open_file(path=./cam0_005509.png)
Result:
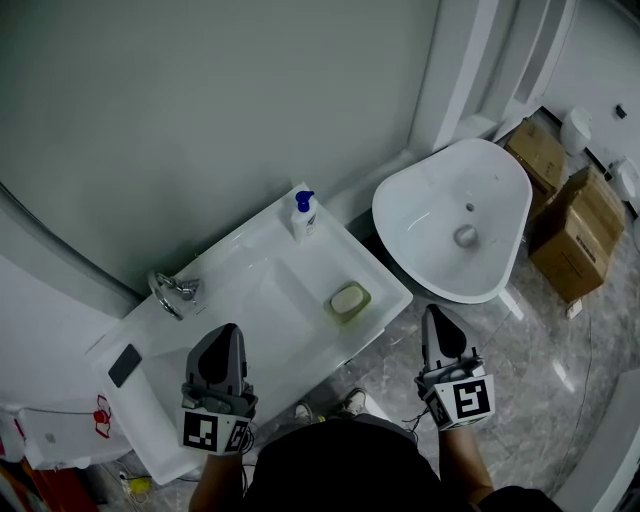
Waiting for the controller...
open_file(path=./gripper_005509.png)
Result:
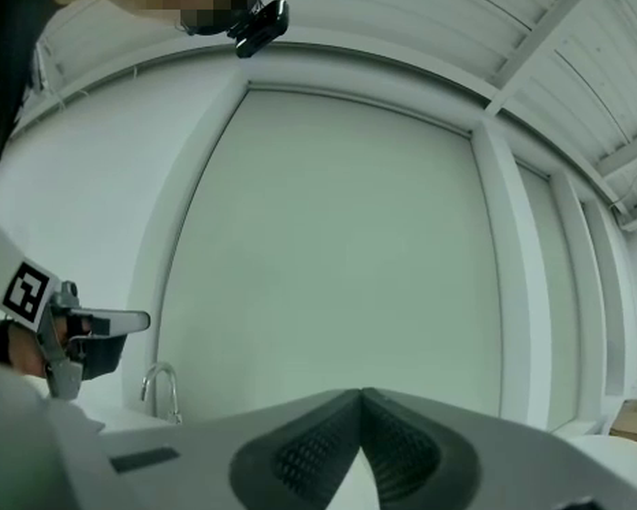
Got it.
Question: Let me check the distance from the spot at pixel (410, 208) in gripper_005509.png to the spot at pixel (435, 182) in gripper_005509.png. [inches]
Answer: ~11.4 inches.

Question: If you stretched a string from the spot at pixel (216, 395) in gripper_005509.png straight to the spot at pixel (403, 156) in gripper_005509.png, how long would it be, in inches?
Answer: ~57.3 inches.

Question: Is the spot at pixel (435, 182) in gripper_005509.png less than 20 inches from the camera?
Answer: No.

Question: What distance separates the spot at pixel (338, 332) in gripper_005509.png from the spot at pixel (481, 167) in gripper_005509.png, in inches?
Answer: ~56.1 inches.

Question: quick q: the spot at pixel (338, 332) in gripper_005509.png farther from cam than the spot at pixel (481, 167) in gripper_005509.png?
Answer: No.

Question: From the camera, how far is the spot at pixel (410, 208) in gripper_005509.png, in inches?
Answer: ~37.8 inches.

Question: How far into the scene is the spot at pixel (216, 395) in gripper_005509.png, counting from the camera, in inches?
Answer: ~24.7 inches.

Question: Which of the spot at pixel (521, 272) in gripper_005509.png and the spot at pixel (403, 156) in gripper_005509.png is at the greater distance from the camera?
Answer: The spot at pixel (403, 156) in gripper_005509.png.

